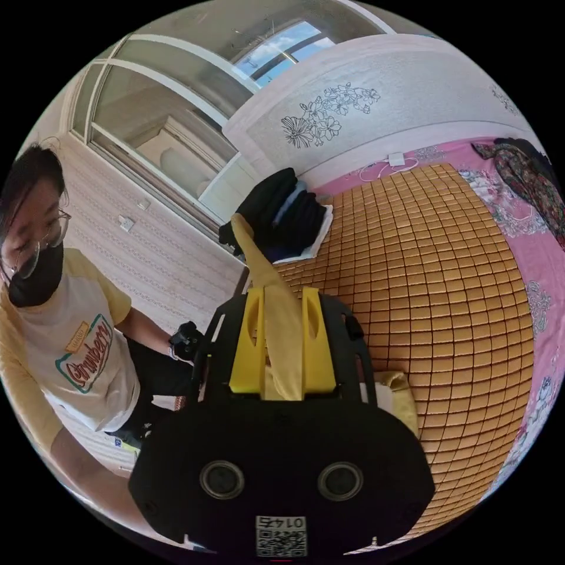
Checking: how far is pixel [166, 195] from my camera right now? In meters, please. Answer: The camera is 1.197m from pixel [166, 195].
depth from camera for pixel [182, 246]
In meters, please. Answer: About 1.404m.
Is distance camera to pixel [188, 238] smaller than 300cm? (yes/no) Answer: yes
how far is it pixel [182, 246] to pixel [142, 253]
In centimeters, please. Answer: Approximately 39.6cm.
